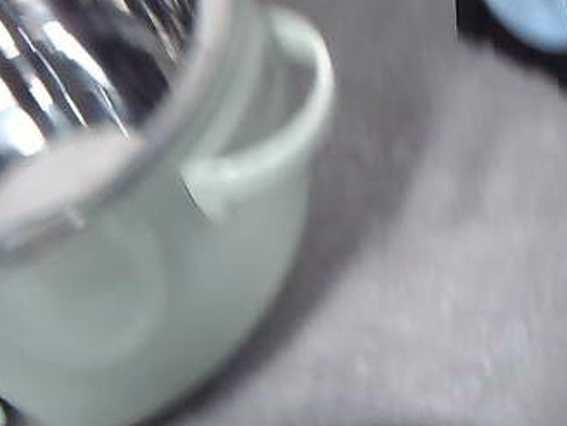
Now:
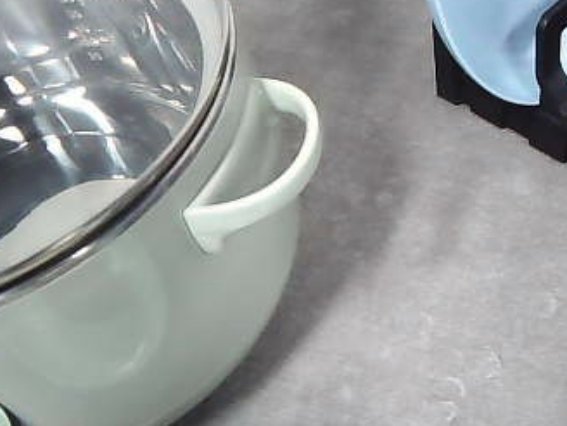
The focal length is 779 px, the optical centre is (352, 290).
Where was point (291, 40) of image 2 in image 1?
out of view
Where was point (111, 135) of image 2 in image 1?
[102, 83]
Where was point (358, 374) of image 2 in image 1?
[375, 346]
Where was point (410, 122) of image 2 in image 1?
[428, 64]
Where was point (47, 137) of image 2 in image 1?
[32, 85]
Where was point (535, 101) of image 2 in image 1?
[566, 44]
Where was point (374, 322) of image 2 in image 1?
[391, 289]
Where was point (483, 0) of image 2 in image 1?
out of view
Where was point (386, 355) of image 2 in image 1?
[404, 325]
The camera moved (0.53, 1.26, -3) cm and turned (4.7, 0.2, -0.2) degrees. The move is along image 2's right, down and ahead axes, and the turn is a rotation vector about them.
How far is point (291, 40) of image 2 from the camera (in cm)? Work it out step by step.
Match in image 1: out of view, so can't triangulate
Depth ≈ 51.7 cm
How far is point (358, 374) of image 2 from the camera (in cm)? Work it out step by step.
Match in image 1: (375, 346)
Lens distortion: small
Corrected for the turn = (375, 346) rotated by (-4.7, -0.2, 0.2) degrees = (372, 411)
Disparity in y = 411 − 374 = 37 px
Pixels from centre = 411 − 290 = 121 px
Depth = (focal length × move down − pixels from centre × move ahead) ÷ disparity = (779 × 1.26 − 121 × (-3)) ÷ 37 = (981.54 − (-363)) ÷ 37 = 1344.54 ÷ 37 = 36.3 cm
